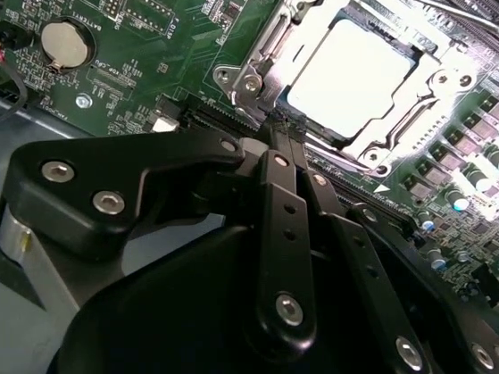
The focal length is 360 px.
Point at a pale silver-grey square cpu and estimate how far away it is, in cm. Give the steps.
Position in the image: (357, 76)
Endpoints: (323, 125), (378, 36)
Span in the image = √((378 − 323)² + (125 − 36)²) = 105 px
Real span ≈ 4.4 cm
Distance = focal length × real span / span in the image = 360 × 4.4 / 105 = 15.1 cm
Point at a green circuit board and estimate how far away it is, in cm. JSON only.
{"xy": [145, 37], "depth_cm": 15.5}
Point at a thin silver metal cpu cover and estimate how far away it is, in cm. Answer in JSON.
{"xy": [393, 132], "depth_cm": 16.8}
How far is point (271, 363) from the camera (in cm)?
6.1
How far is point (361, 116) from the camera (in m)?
0.162
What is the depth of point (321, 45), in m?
0.146
